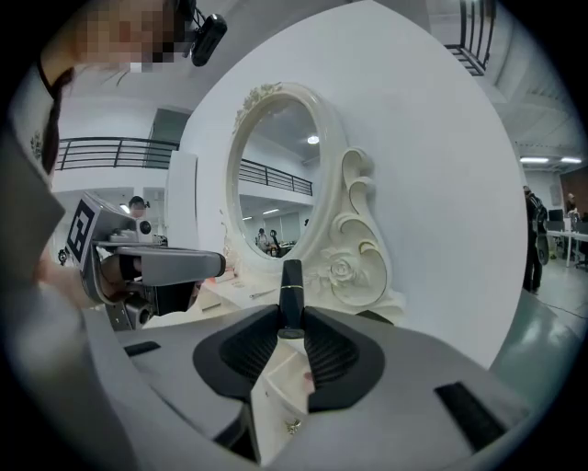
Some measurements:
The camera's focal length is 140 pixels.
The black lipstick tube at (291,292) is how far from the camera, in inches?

4.5in.

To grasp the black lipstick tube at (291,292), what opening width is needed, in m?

0.020m.

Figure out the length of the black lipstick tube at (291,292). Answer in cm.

7.0cm.

